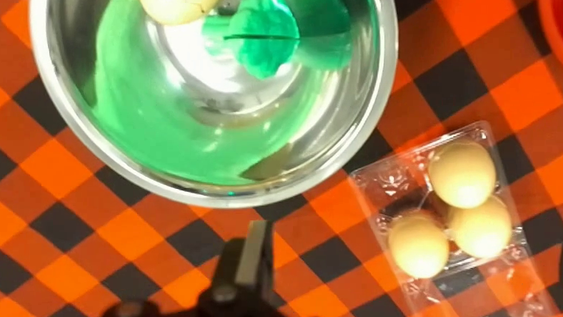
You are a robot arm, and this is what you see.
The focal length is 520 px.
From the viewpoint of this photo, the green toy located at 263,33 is 31.9 cm away.
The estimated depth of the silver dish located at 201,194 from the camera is 34.1 cm.
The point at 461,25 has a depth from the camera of 35.2 cm.
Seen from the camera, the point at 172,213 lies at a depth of 44.0 cm.
